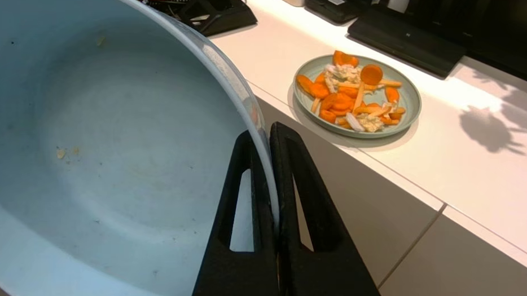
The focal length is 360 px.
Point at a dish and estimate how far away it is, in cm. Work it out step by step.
Position in the image: (370, 114)
Edges: (293, 80), (419, 112)
Apparent span = sqrt((419 - 293)^2 + (112 - 80)^2) = 130 px
True span: about 19.6 cm
Distance from the camera = focal length * true span / apparent span = 360 * 19.6 / 130 = 54.3 cm
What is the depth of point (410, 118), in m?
0.547
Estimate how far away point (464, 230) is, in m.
0.440
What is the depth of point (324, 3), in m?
0.758
